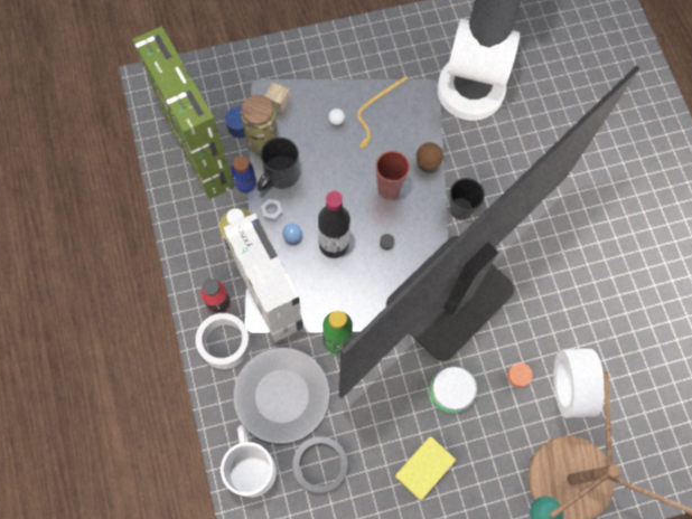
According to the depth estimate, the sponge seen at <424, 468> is 1.41 meters from the camera.
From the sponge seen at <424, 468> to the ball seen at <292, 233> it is 0.51 meters.
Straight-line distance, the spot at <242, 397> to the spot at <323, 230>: 0.34 meters.
